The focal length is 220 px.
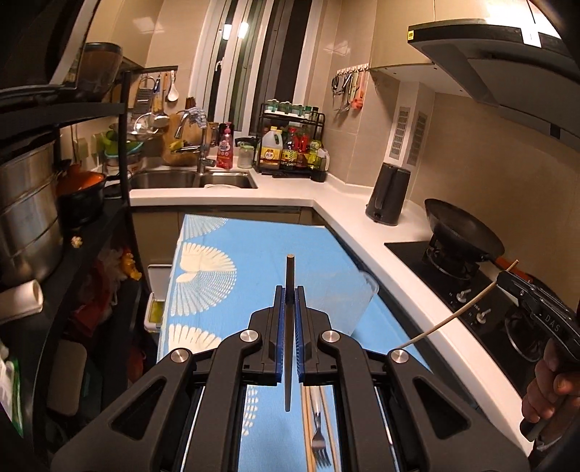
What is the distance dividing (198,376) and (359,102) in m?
1.190

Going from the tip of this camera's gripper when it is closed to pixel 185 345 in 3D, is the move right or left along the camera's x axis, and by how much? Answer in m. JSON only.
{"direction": "left", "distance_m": 0.188}

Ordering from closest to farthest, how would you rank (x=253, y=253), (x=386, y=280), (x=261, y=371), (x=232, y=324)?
(x=261, y=371), (x=232, y=324), (x=386, y=280), (x=253, y=253)

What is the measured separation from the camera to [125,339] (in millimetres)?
571

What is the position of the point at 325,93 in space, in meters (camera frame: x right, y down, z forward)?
(0.233, -0.947, 1.251)

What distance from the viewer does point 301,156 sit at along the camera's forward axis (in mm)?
1305

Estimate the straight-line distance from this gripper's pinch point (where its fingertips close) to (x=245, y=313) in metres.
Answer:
0.346

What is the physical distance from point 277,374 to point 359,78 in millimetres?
1254

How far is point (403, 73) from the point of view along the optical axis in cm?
74.3

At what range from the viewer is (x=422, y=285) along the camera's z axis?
531 millimetres

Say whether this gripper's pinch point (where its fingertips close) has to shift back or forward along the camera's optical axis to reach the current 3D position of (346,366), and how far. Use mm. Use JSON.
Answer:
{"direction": "back", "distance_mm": 70}

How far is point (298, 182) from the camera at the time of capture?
3.948ft

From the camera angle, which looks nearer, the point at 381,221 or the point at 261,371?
the point at 261,371

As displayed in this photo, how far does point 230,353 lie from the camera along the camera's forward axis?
6.7 cm

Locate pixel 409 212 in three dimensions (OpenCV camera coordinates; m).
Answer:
(0.649, -0.129, 1.099)

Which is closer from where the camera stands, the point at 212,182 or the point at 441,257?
the point at 441,257

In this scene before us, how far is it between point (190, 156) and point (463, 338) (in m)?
1.425

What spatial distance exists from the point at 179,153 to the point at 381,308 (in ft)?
3.840

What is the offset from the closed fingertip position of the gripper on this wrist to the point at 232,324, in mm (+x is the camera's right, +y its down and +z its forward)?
(-114, 139, 276)

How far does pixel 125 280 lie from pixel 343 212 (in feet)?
3.343

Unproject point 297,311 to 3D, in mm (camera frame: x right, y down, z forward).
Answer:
(3, 33, 96)

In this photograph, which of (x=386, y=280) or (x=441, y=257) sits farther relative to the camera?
(x=441, y=257)

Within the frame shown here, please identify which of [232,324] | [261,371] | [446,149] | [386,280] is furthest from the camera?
[446,149]

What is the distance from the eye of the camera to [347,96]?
1.010m

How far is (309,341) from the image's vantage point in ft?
0.249

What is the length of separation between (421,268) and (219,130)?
49.97 inches

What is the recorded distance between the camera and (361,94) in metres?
0.916
